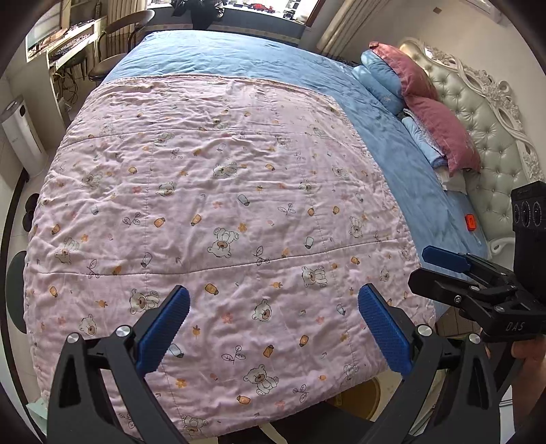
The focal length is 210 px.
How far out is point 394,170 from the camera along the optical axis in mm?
728

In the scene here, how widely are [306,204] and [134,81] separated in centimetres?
73.6

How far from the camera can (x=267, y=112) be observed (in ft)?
1.964

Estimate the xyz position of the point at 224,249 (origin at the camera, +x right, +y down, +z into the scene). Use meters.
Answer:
(-0.089, 0.037, 0.367)

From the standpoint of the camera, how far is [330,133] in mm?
648

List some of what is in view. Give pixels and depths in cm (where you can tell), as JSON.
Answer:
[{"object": "white air purifier", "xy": [20, 136]}, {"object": "blue sheet", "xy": [238, 58], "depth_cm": 78.8}, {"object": "chair", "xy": [107, 66]}, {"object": "tufted headboard", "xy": [491, 136]}]

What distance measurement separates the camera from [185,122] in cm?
47.0

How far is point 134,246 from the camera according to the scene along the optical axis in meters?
0.310

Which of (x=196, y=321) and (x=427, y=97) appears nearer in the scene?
(x=196, y=321)

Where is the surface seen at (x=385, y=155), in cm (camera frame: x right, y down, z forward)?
(47.2, -30.4, 75.7)

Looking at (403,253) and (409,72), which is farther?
(409,72)

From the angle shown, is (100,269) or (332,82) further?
(332,82)

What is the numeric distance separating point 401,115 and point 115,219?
1.659 metres

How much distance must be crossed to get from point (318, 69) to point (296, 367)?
5.082 feet

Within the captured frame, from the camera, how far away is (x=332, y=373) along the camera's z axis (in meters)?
0.329

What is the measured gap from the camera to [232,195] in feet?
1.389

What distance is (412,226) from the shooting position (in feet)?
1.999

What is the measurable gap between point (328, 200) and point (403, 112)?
1.251 metres
